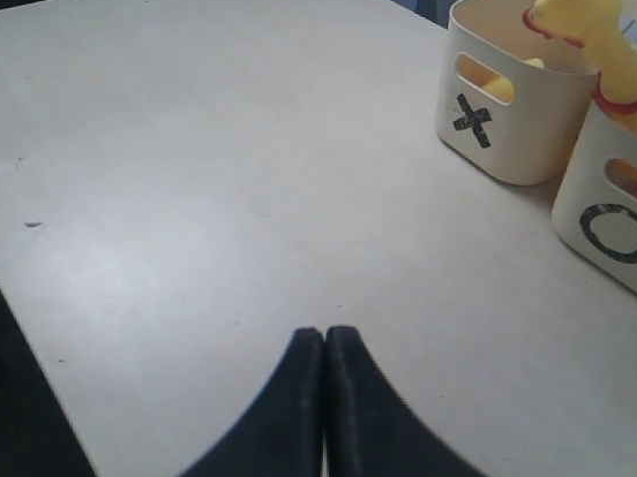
Estimate depth: the spot at pixel <187, 165>. (Unit: cm) A rough figure will do. Format: JSON -> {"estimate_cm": 61}
How far does the spot at pixel <105, 346> lie from the point of view of this shot? (Unit: cm) A rough figure will do. Format: JSON -> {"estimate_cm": 45}
How much farther than the spot at pixel <217, 376> is the spot at pixel <212, 275> from the camera? (Unit: cm) A rough figure will do. Format: JSON -> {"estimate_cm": 7}
what is distance between the spot at pixel <105, 346> and the spot at pixel <187, 165>
(Unit: cm) A rough figure will do. Format: JSON -> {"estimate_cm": 23}
I'd like the distance from the camera to the spot at pixel <614, 317>. (Unit: cm) A rough figure will do. Format: JSON -> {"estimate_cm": 50}
